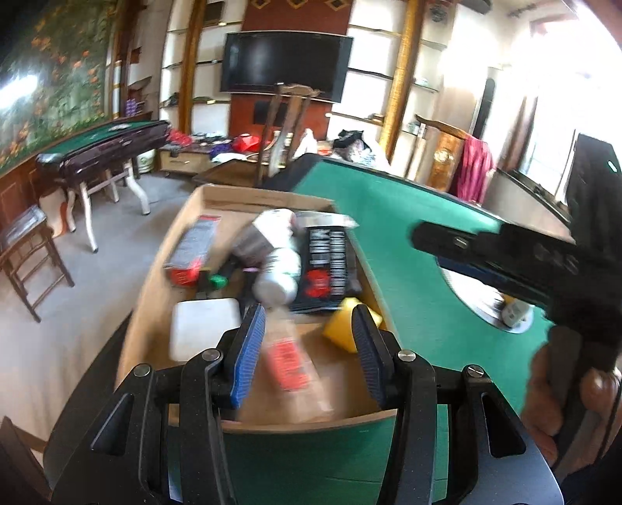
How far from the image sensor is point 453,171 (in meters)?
1.147

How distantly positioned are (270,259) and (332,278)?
0.199 ft

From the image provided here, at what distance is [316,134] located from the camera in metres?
2.106

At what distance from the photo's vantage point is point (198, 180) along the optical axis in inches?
42.91

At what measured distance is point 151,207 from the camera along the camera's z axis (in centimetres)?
170.8

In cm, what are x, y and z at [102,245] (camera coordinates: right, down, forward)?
(-146.3, -6.3, 123.6)

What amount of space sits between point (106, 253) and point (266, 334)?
1662 millimetres

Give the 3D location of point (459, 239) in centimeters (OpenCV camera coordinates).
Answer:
(7.8, -0.8, 10.5)

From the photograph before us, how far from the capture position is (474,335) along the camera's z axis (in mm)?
235

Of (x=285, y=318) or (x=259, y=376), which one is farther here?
(x=285, y=318)

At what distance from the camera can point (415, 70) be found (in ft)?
4.880

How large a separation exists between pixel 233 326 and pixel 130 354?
80 millimetres

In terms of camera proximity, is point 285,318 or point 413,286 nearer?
point 285,318

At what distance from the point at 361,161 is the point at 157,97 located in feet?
8.599

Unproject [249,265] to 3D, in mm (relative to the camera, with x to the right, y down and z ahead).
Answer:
(-59, 11, 239)

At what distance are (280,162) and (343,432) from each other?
1348 millimetres

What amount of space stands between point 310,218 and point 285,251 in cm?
5.3

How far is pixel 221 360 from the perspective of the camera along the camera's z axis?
75mm

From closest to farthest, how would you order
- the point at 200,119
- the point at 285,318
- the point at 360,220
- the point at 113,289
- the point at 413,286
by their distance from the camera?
the point at 285,318 → the point at 413,286 → the point at 360,220 → the point at 113,289 → the point at 200,119

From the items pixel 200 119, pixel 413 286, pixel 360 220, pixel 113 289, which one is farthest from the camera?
pixel 200 119

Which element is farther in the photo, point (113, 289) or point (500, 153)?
point (500, 153)

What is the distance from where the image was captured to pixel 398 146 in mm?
1969

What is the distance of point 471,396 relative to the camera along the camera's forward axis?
52mm
